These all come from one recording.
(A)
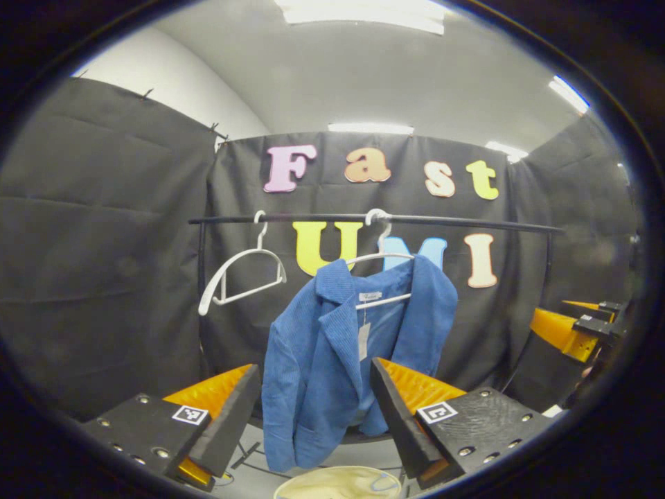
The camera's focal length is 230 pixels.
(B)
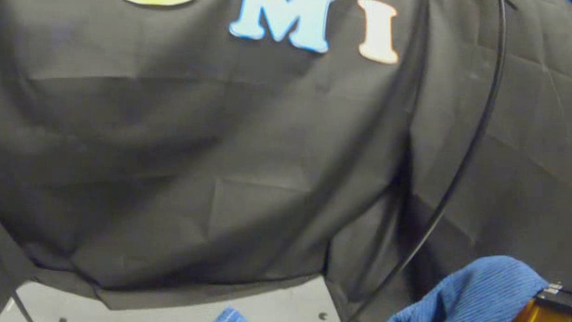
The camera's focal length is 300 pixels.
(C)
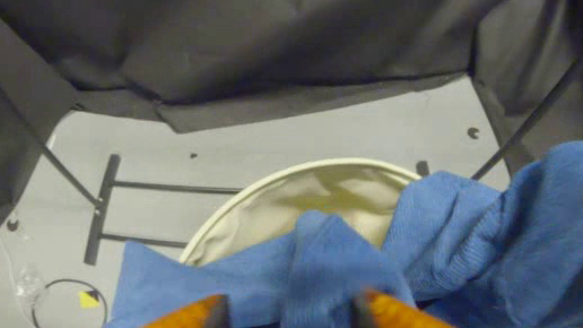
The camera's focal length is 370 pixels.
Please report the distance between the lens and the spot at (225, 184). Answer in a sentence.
The estimated depth of the spot at (225, 184) from the camera is 38.3in.
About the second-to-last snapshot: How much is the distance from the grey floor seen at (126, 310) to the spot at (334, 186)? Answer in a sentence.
The spot at (334, 186) lies at a distance from the grey floor seen at (126, 310) of about 39.8in.
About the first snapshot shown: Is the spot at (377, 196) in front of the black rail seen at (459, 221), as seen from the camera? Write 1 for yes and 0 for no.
0
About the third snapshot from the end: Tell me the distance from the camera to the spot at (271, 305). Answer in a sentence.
The spot at (271, 305) has a depth from the camera of 38.8in.
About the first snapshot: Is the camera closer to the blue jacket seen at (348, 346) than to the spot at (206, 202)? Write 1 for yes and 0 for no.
1
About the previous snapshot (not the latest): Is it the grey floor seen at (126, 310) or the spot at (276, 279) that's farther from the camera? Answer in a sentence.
Seen from the camera, of the grey floor seen at (126, 310) and the spot at (276, 279) the further one is the spot at (276, 279).
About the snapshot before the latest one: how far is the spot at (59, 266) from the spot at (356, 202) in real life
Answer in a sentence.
A straight line from the spot at (356, 202) to the spot at (59, 266) would be 50.4in long.
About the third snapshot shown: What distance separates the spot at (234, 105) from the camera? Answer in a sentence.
The distance from the camera to the spot at (234, 105) is 41.1in.
